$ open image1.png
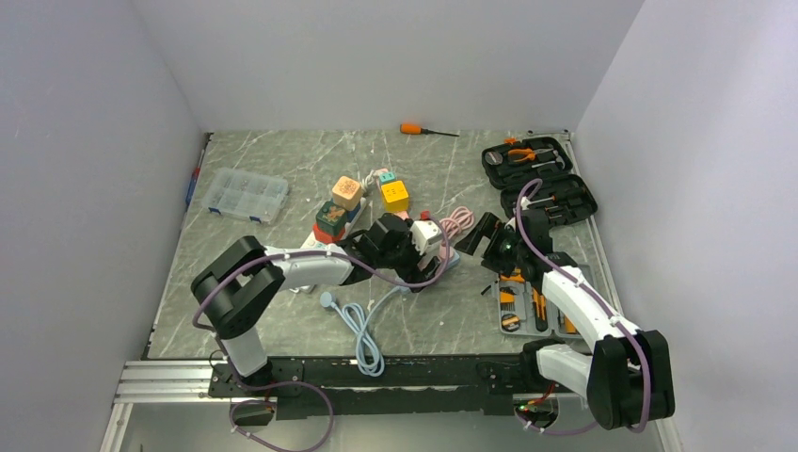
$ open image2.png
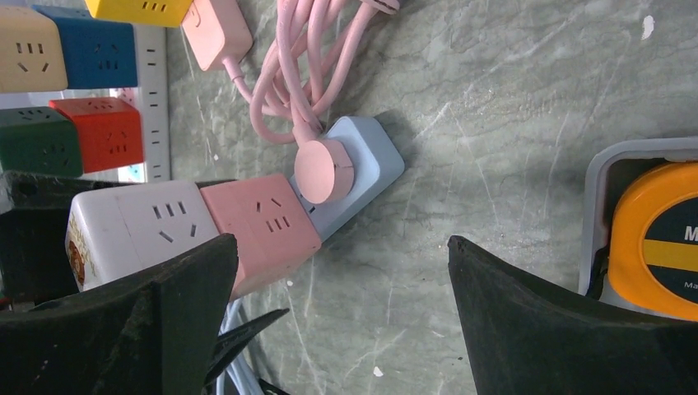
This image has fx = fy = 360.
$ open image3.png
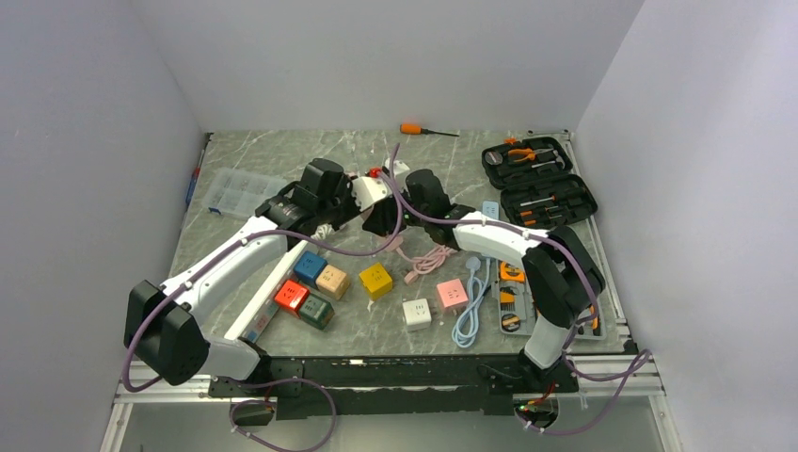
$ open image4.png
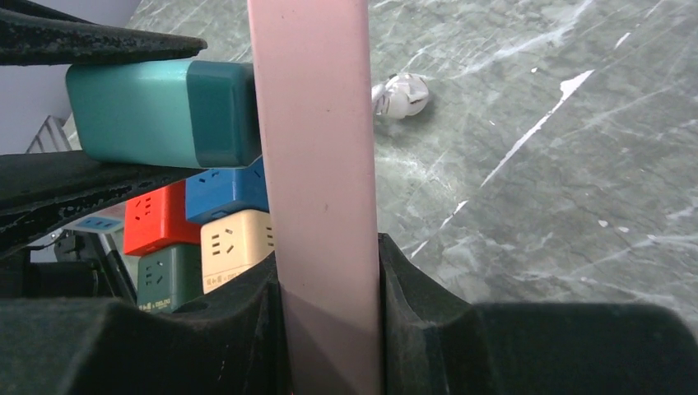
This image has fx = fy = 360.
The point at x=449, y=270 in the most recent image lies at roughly 251 millimetres from the camera.
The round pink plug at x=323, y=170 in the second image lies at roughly 196 millimetres from the camera.
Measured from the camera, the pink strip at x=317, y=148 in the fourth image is 83 millimetres away.
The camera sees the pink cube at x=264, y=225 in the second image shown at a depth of 210 millimetres.
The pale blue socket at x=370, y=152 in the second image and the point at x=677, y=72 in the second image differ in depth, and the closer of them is the point at x=677, y=72 in the second image.
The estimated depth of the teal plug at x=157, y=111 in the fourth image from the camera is 75 millimetres.
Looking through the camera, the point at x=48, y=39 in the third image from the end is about 278 millimetres away.
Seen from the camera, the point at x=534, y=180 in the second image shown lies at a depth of 172 millimetres.
